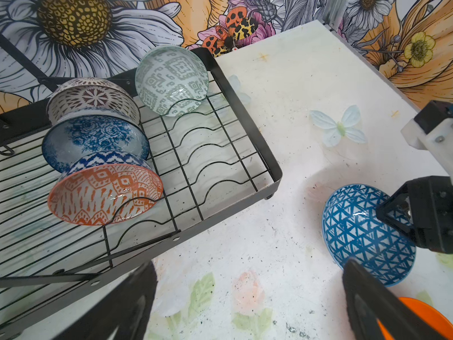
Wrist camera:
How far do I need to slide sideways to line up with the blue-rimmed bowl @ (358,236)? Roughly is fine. right by 15 centimeters
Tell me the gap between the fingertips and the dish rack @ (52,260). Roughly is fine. about 33 centimeters
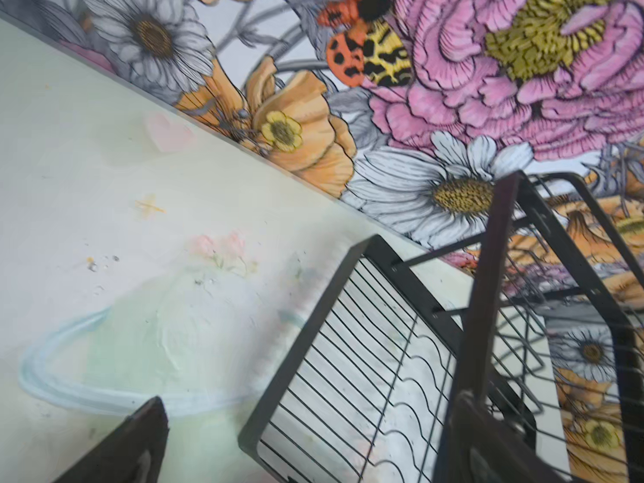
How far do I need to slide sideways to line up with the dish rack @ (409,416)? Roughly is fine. right by 14 centimeters
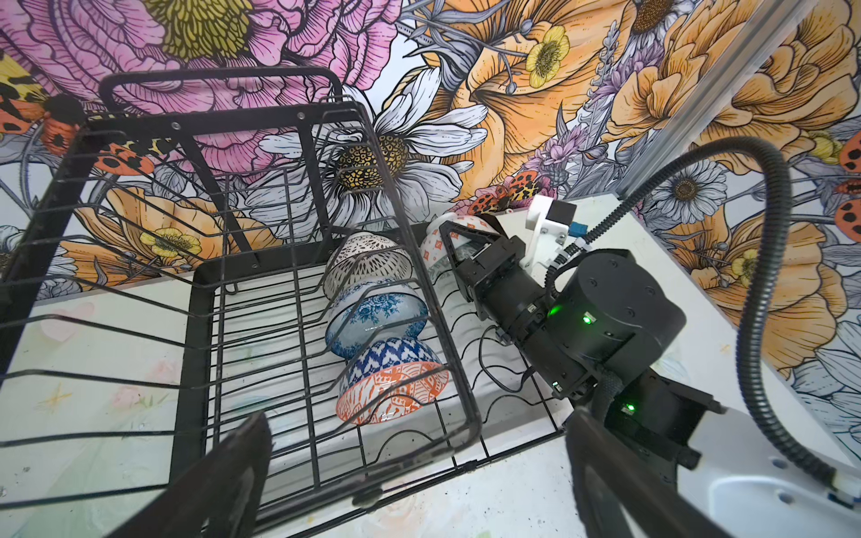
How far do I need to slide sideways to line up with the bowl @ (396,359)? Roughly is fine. left by 2 centimeters
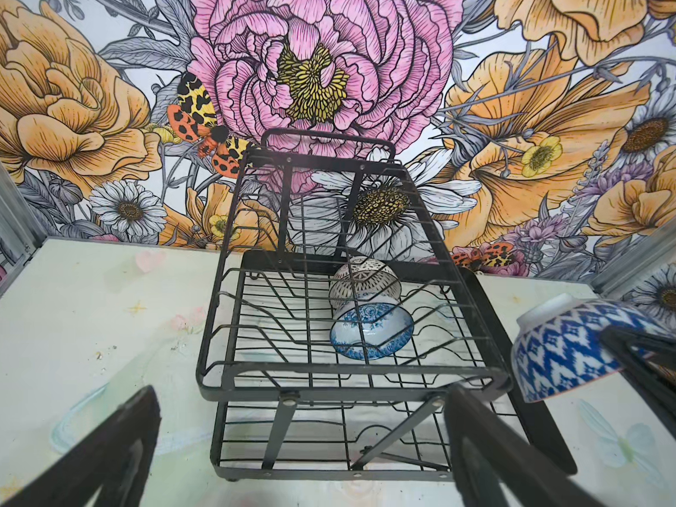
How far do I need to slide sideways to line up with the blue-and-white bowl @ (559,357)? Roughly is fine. right by 20 centimeters
